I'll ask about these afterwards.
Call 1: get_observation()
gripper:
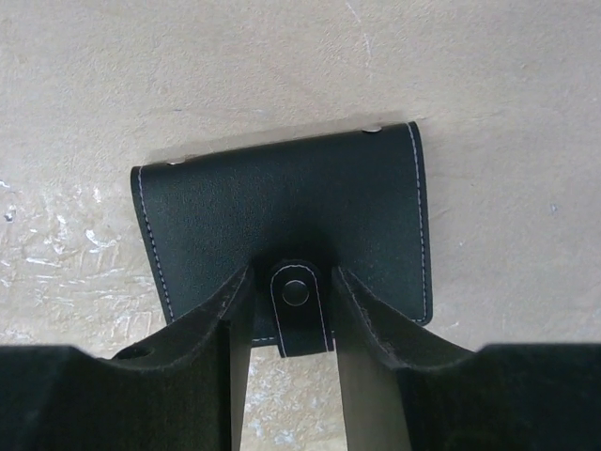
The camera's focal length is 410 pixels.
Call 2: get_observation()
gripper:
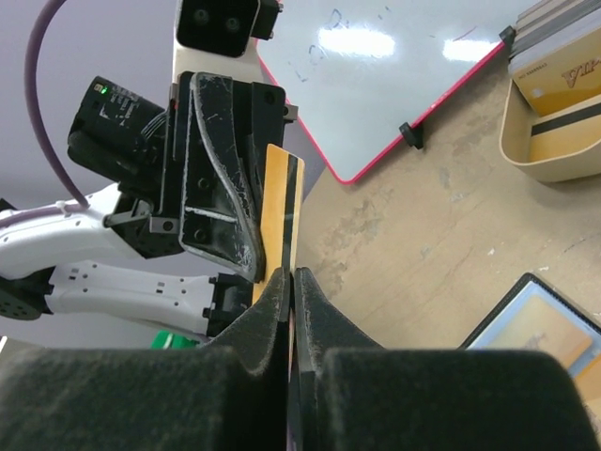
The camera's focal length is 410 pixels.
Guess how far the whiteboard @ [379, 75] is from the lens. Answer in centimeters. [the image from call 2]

About 54.3 cm

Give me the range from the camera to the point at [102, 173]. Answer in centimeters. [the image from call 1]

About 15.7 cm

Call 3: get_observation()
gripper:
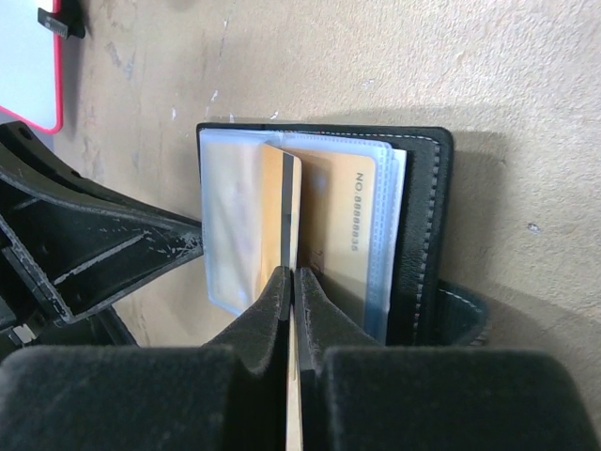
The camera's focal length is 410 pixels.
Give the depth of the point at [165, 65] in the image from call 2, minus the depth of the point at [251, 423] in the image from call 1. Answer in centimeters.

47.2 cm

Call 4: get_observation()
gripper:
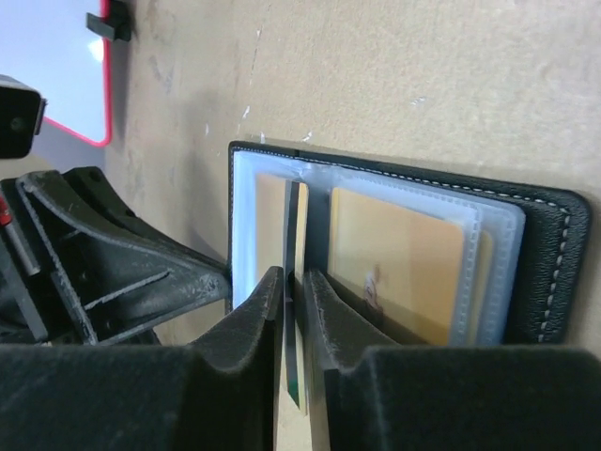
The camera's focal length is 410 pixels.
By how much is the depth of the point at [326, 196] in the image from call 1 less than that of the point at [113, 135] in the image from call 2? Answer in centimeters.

13.4 cm

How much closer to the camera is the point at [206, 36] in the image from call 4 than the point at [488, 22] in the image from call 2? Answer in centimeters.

20.3 cm

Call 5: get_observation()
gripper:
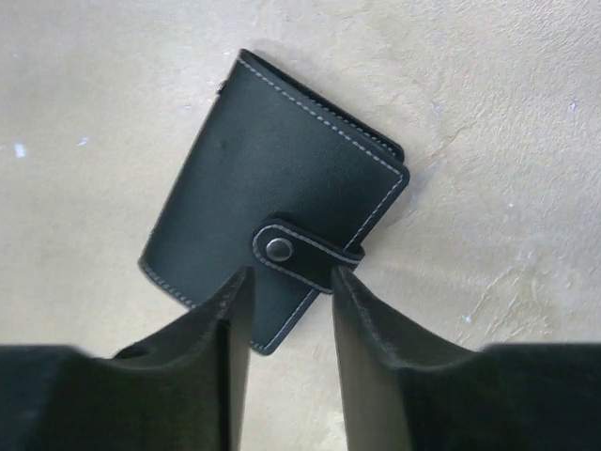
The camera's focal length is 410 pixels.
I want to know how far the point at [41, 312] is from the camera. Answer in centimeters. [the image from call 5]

About 22.8 cm

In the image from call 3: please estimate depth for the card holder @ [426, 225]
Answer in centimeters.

About 11.7 cm

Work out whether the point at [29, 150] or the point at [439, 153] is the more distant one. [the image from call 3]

The point at [29, 150]

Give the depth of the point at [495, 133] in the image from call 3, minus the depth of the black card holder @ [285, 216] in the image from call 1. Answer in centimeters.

-3.8 cm

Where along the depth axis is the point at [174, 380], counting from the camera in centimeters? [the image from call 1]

About 5.3 cm

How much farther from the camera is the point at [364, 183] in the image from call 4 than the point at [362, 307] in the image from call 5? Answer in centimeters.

2.6 cm

